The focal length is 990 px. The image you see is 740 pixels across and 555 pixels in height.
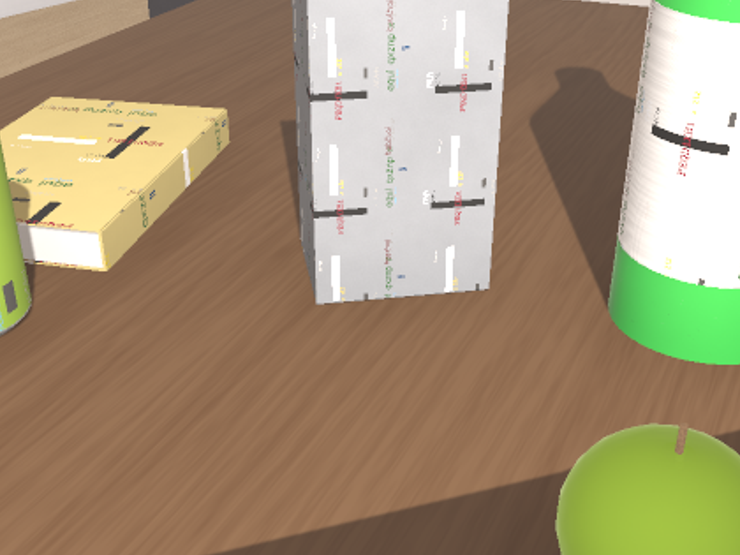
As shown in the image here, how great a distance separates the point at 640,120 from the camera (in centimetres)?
44.9

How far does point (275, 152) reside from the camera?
0.696 metres

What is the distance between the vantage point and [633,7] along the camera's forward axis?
1.042 meters

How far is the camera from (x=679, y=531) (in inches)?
11.49

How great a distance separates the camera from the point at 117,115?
0.691m

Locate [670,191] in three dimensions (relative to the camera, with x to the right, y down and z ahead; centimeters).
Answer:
(13.0, -3.7, 43.9)

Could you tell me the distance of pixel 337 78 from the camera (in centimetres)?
45.5

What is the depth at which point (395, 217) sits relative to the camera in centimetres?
49.4

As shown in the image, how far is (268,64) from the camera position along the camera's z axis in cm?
88.0

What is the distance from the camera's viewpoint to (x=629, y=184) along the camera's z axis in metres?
0.466
